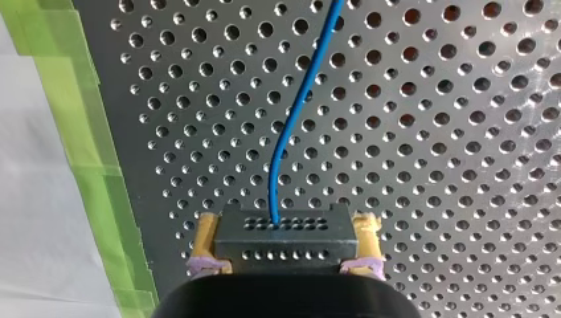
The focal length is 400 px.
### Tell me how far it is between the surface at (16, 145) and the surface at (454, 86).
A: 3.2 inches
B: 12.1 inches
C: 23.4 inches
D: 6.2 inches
B: 12.1 inches

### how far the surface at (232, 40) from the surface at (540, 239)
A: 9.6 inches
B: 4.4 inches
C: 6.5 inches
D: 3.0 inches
A: 9.6 inches

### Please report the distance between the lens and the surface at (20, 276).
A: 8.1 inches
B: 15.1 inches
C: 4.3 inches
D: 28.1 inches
B: 15.1 inches

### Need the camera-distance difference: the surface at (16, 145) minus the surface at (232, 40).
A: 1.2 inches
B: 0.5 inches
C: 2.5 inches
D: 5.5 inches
C: 2.5 inches

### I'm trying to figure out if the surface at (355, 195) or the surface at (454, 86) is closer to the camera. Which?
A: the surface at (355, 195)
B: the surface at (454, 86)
B: the surface at (454, 86)

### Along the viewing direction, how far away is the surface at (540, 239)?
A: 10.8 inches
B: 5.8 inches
A: 10.8 inches

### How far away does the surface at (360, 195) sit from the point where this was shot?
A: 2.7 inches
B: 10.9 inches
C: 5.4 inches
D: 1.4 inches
B: 10.9 inches

